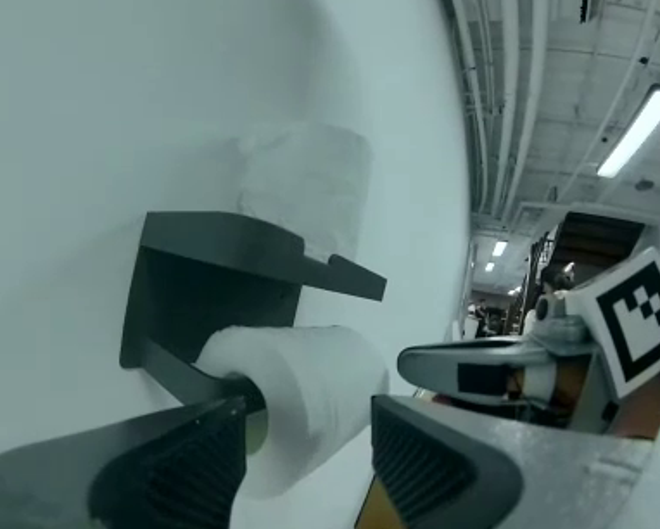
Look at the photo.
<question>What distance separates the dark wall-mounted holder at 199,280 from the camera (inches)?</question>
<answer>6.7 inches</answer>
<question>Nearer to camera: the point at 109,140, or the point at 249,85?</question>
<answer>the point at 109,140</answer>
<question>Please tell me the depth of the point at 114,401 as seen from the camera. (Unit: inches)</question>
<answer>4.9 inches</answer>
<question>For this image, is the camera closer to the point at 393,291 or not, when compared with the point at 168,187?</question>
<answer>no</answer>
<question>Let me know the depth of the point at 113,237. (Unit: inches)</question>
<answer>4.6 inches</answer>
